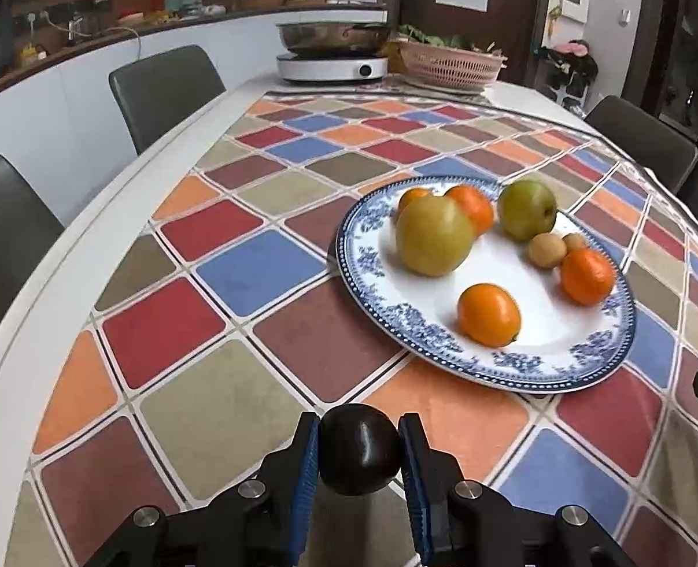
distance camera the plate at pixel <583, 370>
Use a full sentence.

The distance between the camera and the plate at pixel <583, 370> comes out to 158 millimetres.

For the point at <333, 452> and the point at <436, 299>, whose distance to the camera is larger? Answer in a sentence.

Of the point at <333, 452> and the point at <436, 299>, the one sitting further away is the point at <436, 299>.

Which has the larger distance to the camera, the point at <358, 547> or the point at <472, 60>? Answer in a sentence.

Out of the point at <358, 547> and the point at <472, 60>, the one further from the camera is the point at <472, 60>.

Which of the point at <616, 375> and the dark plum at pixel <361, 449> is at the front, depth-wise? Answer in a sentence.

Of the two, the point at <616, 375> and the dark plum at pixel <361, 449>, the one nearest the camera is the dark plum at pixel <361, 449>.

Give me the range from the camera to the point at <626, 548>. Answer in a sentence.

Along the camera's viewing axis, the point at <626, 548> is 93 millimetres out.

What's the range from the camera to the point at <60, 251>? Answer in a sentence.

From where the picture was taken, the point at <60, 251> is about 261 millimetres away.

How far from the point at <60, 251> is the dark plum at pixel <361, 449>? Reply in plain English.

Straight-line distance, the dark plum at pixel <361, 449> to the point at <60, 251>: 340 millimetres.

